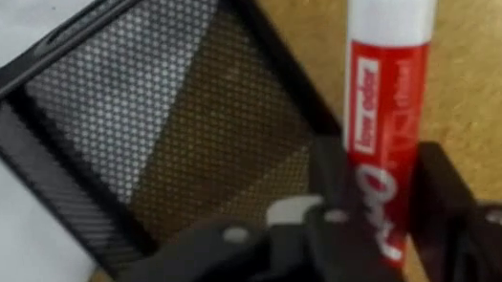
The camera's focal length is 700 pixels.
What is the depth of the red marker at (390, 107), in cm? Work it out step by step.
True size ≈ 1.6 cm
Endpoints: (345, 103), (420, 111)
Apparent size = √((420 - 345)² + (111 - 103)²) = 75 px
Depth = focal length × true size / apparent size = 700 × 1.6 / 75 = 14.9 cm
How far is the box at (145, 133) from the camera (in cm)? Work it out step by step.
True size ≈ 11.1 cm
Endpoints: (46, 207), (278, 35)
Apparent size = √((278 - 46)² + (207 - 35)²) = 289 px
Depth = focal length × true size / apparent size = 700 × 11.1 / 289 = 26.9 cm
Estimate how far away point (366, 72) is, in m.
0.149
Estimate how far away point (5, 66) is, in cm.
26.8
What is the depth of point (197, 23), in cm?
27.9
